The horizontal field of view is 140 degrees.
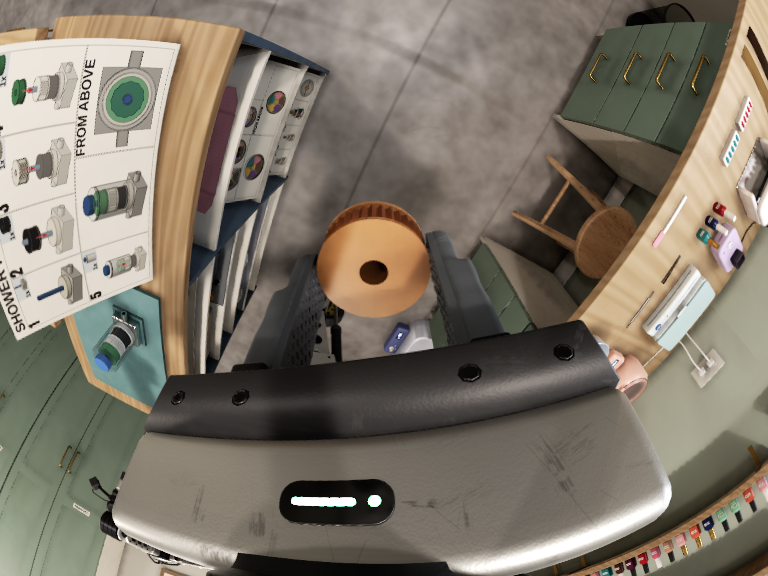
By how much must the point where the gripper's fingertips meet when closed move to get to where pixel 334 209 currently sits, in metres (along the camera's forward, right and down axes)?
(1.169, -0.210, -0.327)

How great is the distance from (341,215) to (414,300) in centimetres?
5.4

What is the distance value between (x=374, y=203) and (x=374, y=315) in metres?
0.055

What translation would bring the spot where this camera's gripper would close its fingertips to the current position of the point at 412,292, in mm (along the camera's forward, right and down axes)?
(-4, 18, 16)

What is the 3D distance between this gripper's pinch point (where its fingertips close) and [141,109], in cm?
43.1

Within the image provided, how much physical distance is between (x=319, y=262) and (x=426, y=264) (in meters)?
0.048

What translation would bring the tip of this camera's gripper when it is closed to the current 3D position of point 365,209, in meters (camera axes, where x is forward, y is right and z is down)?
(-0.010, -0.004, -0.023)

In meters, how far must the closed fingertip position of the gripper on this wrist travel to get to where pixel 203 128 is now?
0.388

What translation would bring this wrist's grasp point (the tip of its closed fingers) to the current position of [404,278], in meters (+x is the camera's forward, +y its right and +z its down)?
(-0.008, 0.014, 0.009)

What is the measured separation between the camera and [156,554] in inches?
18.58

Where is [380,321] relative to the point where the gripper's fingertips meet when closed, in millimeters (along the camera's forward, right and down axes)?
(1526, -14, 193)

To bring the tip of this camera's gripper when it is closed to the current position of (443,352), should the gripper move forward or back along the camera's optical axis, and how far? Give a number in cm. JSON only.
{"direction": "back", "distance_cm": 8.7}

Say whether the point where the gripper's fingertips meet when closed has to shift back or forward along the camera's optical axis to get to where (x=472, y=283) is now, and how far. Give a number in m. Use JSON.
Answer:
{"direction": "back", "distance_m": 0.048}

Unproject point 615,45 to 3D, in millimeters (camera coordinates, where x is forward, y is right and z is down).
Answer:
(686, 862, -903)

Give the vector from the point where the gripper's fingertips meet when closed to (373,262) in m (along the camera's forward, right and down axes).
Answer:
(0.011, -0.001, 0.000)

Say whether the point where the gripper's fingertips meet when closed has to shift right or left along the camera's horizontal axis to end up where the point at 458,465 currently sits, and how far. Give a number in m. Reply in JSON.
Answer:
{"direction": "right", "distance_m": 0.016}

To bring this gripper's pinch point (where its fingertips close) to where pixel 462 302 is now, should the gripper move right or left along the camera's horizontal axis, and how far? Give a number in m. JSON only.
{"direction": "right", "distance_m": 0.029}

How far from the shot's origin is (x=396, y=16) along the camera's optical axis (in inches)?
34.03

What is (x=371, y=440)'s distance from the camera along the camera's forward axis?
1.98 inches

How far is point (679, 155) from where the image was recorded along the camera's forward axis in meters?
0.476
